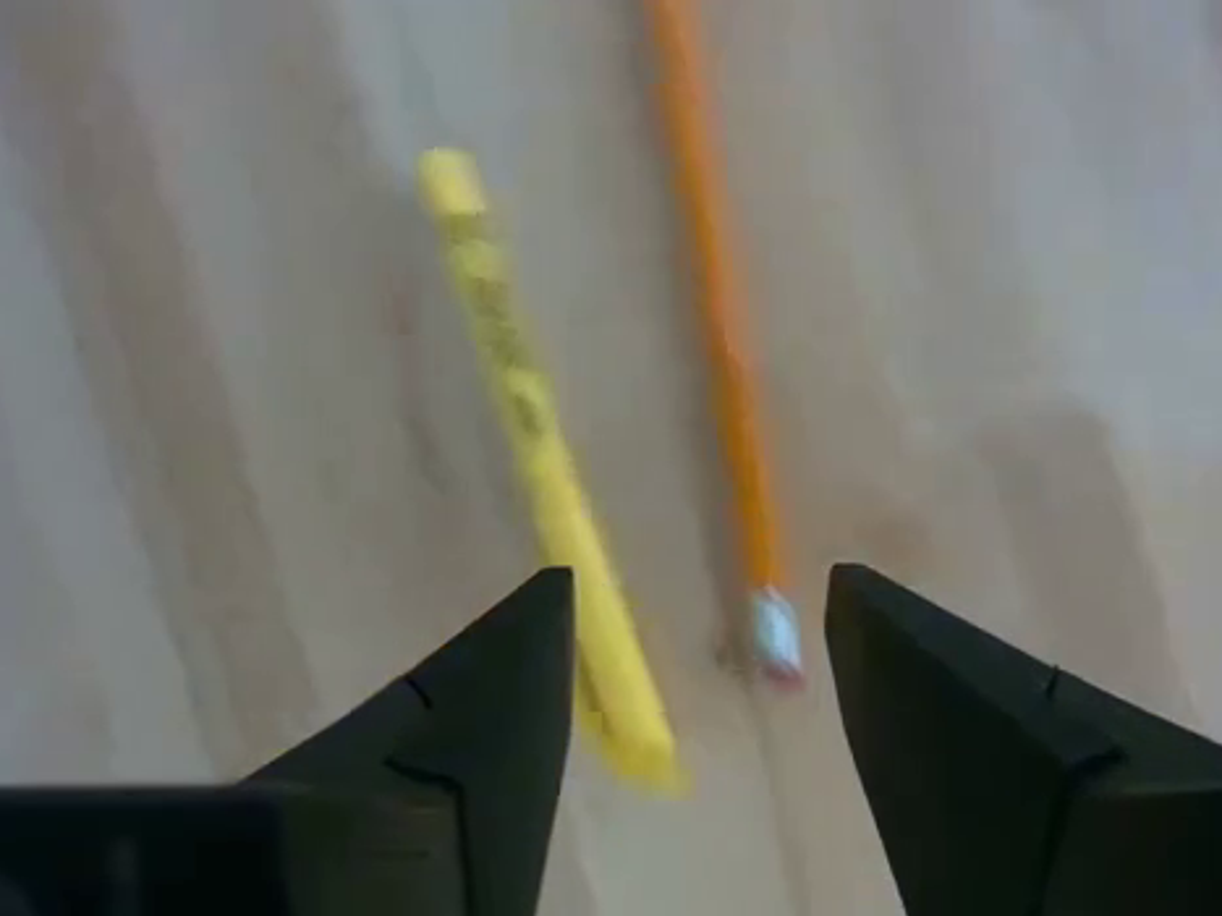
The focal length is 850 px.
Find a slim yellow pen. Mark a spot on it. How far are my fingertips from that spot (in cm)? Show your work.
Where the fingertips would meet: pixel (724, 612), depth: about 10.9 cm
Slim yellow pen: pixel (618, 702), depth: about 17.0 cm
Ahead = object depth - fingertip depth = 17.0 - 10.9 = 6.1 cm
Right of the fingertips: about -1.5 cm
Down from the fingertips: about 2.9 cm
Straight-line distance = sqrt(ahead^2 + right^2 + down^2) = sqrt(6.1^2 + (-1.5)^2 + 2.9^2) = 6.9 cm
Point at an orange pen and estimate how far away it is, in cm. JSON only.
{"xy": [686, 103], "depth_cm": 17.3}
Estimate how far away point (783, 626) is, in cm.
17.6
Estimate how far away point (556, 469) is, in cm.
16.9
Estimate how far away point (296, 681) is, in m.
0.177
